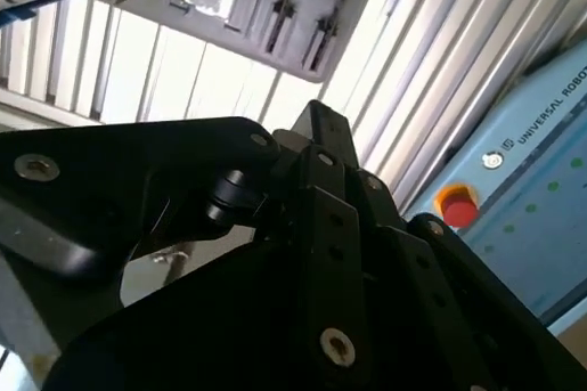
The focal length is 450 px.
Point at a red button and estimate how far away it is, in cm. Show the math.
Position in the image: (459, 211)
Opposite edges: (450, 195), (467, 226)
Apparent size = sqrt((467 - 450)**2 + (226 - 195)**2) = 35 px
Physical size ~ 3.0 cm
Distance = focal length * physical size / apparent size = 450 * 3.0 / 35 = 38.6 cm
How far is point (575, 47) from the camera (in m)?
0.33
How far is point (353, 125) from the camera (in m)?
0.40
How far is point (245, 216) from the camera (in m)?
0.11
